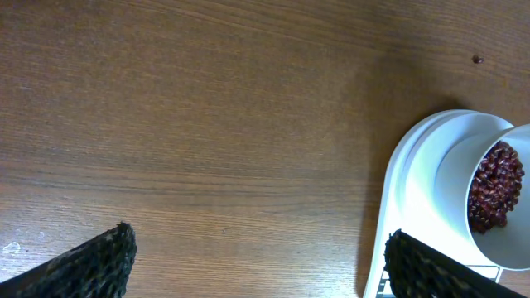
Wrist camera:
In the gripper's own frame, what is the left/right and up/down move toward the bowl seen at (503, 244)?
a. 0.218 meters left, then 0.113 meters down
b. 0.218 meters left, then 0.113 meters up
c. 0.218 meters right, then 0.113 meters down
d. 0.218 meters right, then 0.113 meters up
c.
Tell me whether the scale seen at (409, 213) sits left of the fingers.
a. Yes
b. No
b.
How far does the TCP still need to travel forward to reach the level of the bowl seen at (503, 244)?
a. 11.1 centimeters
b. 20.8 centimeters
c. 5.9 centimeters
a.
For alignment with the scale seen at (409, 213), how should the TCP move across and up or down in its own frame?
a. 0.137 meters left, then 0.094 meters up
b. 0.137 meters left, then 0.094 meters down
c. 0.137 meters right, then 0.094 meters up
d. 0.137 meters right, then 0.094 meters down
d.
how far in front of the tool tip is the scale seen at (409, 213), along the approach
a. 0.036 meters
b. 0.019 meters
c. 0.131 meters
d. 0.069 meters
c.
